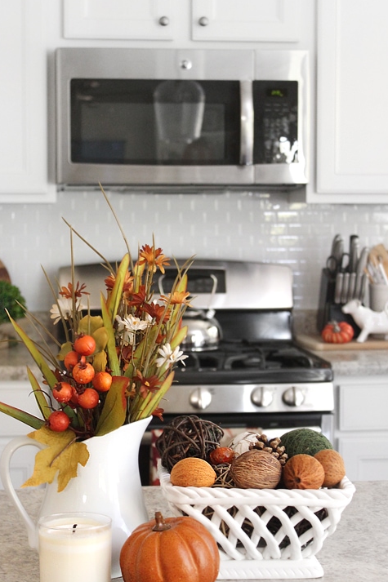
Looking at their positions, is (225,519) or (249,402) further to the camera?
(249,402)

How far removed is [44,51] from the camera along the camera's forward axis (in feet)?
8.83

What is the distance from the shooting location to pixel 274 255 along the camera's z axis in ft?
10.3

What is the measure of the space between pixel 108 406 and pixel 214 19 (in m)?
2.12

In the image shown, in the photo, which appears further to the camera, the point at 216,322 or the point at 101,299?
the point at 216,322

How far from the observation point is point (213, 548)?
33.5 inches

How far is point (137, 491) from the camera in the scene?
97 centimetres

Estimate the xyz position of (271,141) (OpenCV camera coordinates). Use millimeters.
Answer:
(267, -515, 2733)

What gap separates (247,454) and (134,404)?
0.15 m

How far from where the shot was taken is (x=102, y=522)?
2.82 ft

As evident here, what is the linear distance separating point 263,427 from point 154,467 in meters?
0.36

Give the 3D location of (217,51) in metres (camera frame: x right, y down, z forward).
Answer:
(0.08, -0.82, 2.70)

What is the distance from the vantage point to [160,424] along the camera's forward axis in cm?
231

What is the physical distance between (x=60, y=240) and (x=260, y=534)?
7.48 ft

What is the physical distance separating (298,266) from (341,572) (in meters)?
2.25

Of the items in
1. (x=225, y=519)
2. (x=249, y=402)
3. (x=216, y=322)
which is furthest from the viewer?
(x=216, y=322)

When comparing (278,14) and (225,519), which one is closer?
(225,519)

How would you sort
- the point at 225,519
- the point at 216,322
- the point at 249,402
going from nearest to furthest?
the point at 225,519 < the point at 249,402 < the point at 216,322

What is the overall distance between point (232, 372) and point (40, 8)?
1402 millimetres

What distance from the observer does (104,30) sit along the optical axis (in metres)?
2.69

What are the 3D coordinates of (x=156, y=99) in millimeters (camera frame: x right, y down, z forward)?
(-128, -649, 2684)

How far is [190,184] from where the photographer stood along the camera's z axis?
2.81 m

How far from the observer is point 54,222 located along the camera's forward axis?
3052mm
